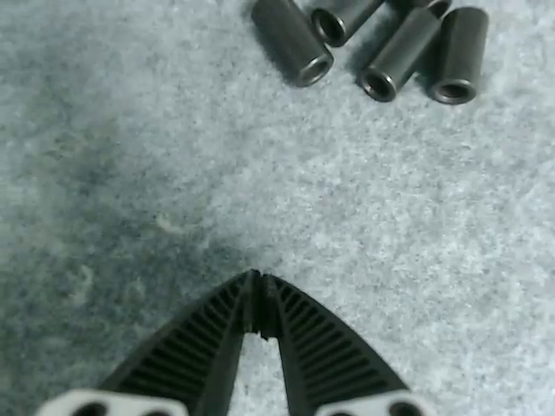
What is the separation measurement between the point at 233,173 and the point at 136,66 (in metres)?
0.055

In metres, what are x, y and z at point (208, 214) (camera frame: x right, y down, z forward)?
(-0.028, 0.002, 0.139)

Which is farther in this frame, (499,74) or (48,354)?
(499,74)

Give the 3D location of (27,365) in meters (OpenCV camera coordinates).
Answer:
(-0.083, 0.050, 0.124)

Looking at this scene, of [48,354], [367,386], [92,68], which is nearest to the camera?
[367,386]

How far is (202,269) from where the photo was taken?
0.443ft

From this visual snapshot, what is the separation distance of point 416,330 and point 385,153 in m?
0.066

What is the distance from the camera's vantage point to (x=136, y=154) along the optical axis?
140 millimetres

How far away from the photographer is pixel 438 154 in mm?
152

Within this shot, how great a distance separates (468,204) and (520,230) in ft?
0.072

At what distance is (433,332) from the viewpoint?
0.454ft

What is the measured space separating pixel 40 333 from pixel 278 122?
10.8 cm

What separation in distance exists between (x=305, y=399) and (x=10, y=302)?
0.342ft

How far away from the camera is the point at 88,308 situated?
129 millimetres

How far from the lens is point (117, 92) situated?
0.474ft

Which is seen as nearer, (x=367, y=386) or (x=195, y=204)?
(x=367, y=386)

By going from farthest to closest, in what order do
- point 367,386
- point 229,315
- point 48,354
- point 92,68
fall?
point 92,68 → point 48,354 → point 229,315 → point 367,386

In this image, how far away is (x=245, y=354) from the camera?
13.2cm

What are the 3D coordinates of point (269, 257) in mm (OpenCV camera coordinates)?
(-7, 18, 138)

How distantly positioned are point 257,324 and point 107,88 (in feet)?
0.333

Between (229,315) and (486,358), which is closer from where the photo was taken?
(229,315)

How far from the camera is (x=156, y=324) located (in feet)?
0.428

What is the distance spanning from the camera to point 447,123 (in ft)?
0.510
